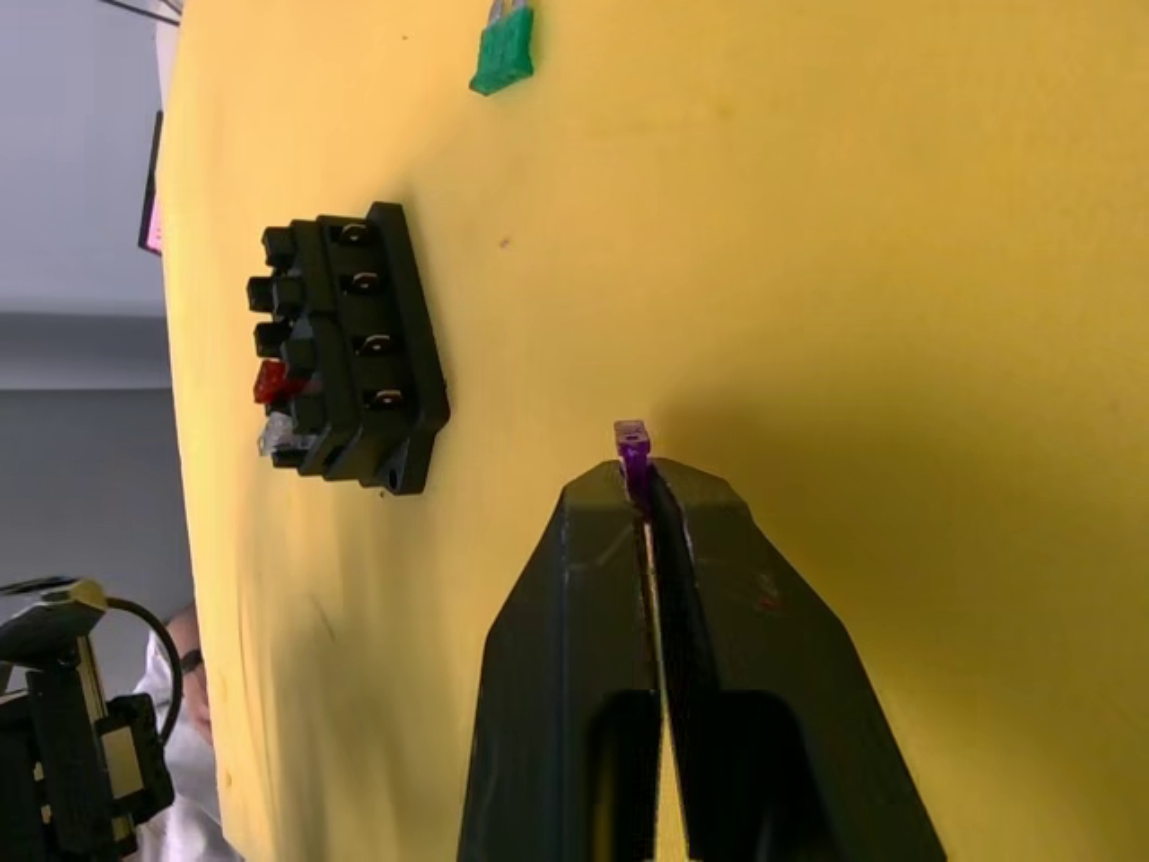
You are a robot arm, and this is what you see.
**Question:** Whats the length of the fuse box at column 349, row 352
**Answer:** 7.5 cm

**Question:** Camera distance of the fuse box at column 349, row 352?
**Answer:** 17.5 cm

